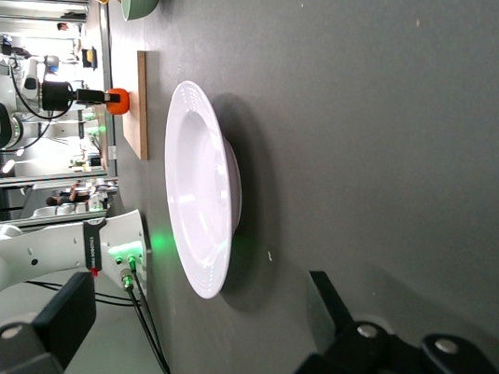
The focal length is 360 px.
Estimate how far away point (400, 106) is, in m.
0.166
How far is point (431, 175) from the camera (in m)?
0.154
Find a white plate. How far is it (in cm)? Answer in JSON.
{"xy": [200, 164], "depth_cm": 40.5}
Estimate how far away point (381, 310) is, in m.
0.184
